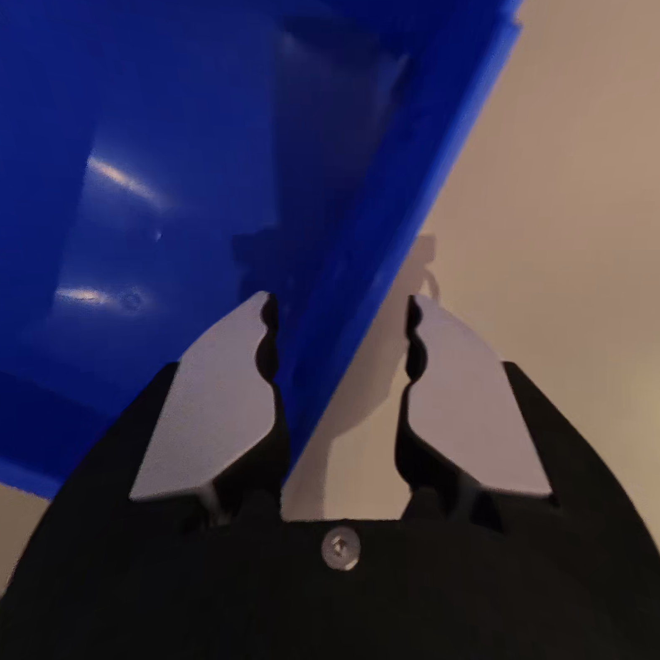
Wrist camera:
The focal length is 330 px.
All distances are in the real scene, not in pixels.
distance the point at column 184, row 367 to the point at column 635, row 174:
22 cm.
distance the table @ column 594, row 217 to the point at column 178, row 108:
22 cm.
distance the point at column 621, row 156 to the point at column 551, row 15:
7 cm.
